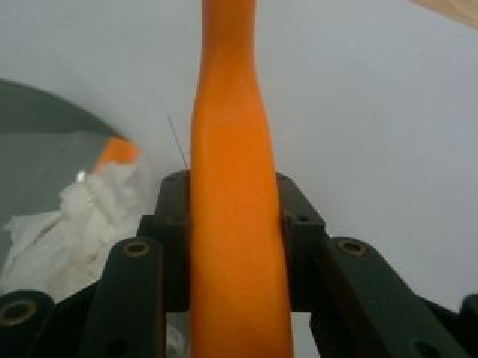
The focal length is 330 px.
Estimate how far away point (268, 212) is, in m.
0.08
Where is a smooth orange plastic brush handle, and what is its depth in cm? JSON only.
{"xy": [241, 305], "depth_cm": 7.3}
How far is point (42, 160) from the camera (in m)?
0.18
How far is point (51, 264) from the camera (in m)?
0.14
